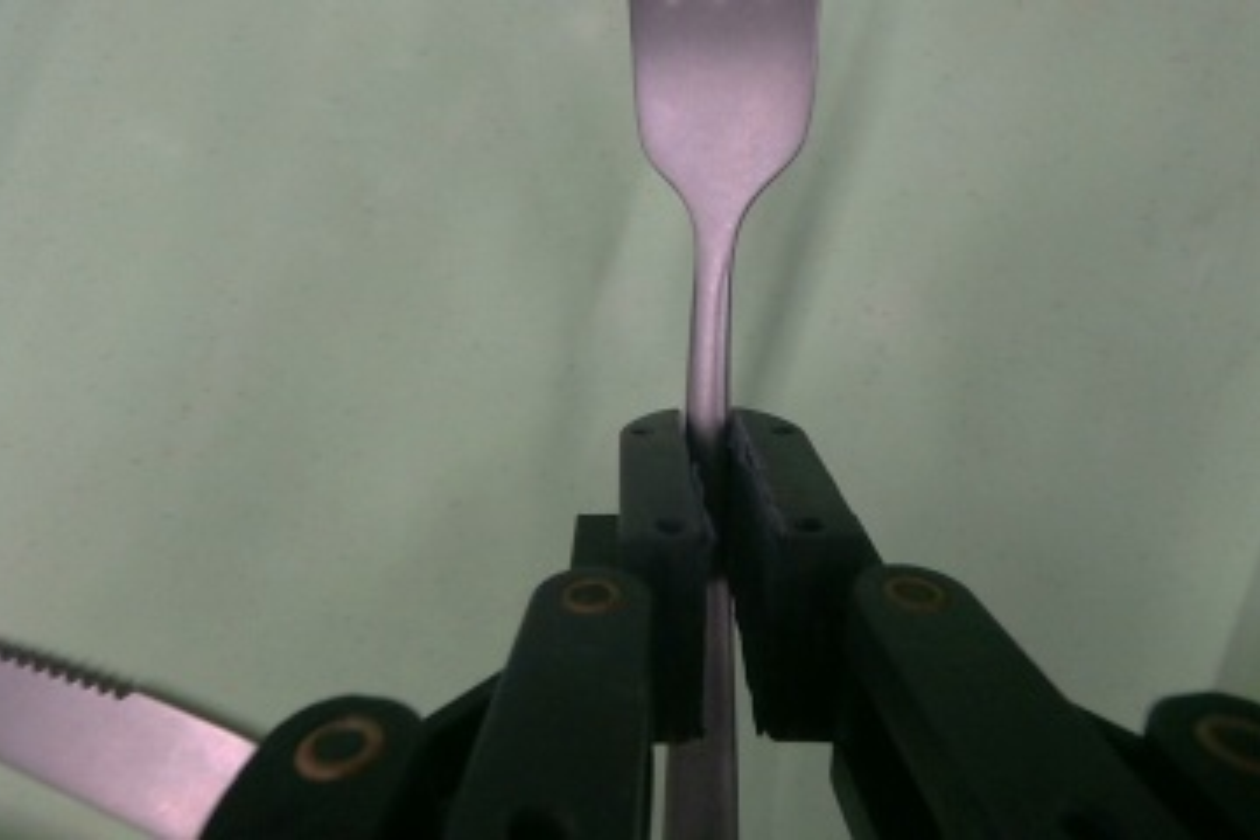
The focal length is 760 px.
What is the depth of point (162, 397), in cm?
13.8
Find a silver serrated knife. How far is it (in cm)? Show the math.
Position in the image: (43, 712)
Edge pixels: (38, 780), (86, 667)
Size in the image = sqrt((86 - 38)^2 + (780 - 667)^2) = 123 px
Actual size: about 2.2 cm
Depth = focal length * actual size / size in the image = 760 * 2.2 / 123 = 13.6 cm
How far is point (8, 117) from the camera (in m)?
0.14
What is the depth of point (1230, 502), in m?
0.14
